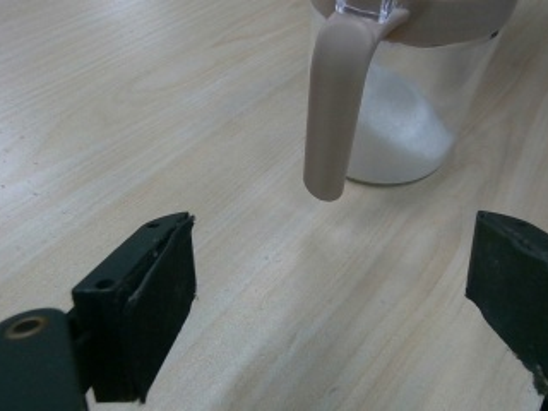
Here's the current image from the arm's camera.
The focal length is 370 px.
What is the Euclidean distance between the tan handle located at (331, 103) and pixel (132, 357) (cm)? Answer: 9.2 cm
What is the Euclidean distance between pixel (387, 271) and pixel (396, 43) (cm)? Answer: 9.1 cm
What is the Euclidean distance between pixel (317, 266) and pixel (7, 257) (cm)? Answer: 13.6 cm
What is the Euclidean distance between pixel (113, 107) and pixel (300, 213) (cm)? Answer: 14.0 cm
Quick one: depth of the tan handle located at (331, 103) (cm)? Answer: 12.1 cm
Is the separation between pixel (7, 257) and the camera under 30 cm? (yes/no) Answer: Yes
